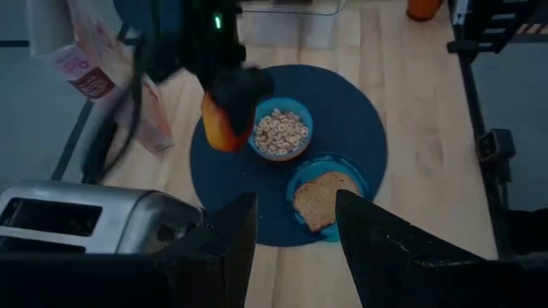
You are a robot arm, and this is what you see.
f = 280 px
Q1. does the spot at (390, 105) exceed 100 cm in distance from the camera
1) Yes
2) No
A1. 2

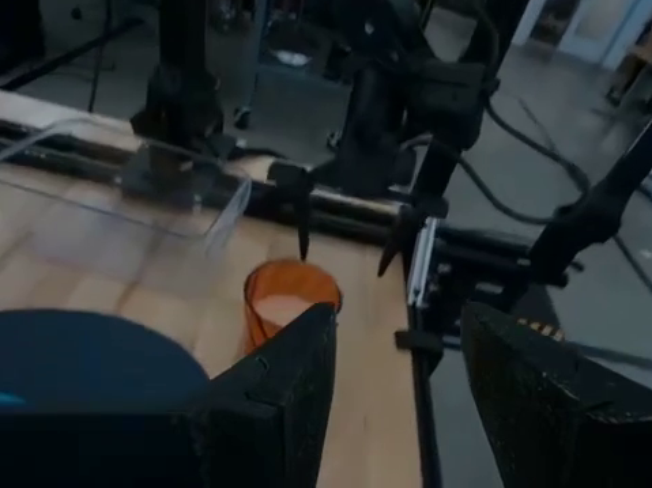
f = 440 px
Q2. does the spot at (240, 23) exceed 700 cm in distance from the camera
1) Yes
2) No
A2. 2

